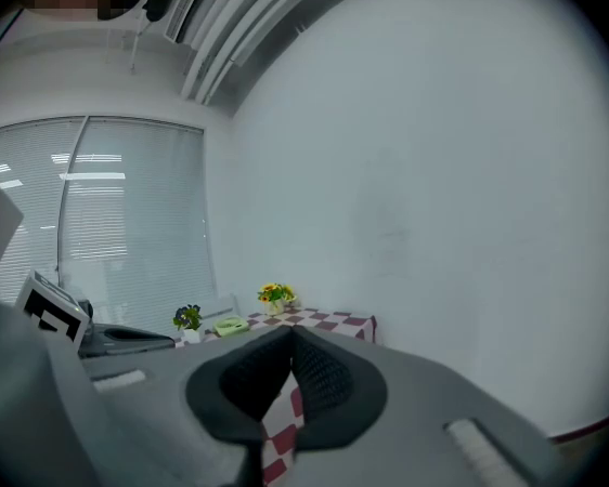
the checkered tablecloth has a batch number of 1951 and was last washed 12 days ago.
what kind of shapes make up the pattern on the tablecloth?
checkered squares
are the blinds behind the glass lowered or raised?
lowered
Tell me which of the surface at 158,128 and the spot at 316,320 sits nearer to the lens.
spot at 316,320
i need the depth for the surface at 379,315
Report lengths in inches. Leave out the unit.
22.6
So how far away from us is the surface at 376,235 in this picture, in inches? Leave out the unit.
22.9
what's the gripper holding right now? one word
nothing
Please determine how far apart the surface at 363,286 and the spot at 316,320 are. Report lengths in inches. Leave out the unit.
9.3
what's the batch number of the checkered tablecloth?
the checkered tablecloth's batch number is 1951.
